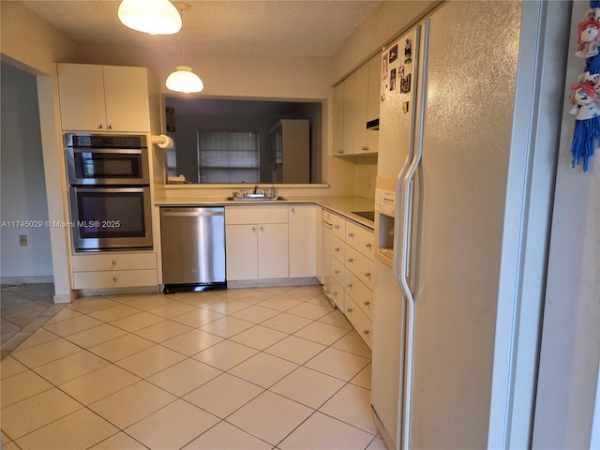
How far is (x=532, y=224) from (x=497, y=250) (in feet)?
0.34

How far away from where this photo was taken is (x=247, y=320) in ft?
9.87

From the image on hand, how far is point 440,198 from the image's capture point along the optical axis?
1152mm

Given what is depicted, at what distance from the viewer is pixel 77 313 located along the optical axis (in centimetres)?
318

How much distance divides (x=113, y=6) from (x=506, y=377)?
3.40 m

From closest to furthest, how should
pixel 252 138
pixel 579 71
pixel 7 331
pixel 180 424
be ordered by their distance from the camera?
pixel 579 71
pixel 180 424
pixel 7 331
pixel 252 138

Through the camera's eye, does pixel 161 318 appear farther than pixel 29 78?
No

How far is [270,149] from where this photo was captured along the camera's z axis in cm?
746

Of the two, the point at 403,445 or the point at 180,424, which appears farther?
the point at 180,424

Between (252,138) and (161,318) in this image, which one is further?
(252,138)

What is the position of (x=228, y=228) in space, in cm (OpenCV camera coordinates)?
(-71, 3, 367)

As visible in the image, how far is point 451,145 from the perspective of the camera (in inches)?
42.9

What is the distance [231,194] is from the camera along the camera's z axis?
4.27 m

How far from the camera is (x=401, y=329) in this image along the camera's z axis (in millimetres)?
1425

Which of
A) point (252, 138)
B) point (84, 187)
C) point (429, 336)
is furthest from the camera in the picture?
point (252, 138)

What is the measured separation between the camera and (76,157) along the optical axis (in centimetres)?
337

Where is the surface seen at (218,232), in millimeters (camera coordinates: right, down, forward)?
(-800, 79, 3656)

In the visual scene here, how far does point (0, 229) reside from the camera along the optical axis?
3949 millimetres

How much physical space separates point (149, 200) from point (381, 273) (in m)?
2.64

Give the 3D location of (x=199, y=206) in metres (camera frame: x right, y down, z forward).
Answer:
(-0.97, -0.18, 3.58)

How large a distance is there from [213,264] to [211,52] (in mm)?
2257

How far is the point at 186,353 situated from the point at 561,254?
7.37ft

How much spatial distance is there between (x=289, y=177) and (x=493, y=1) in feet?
16.6
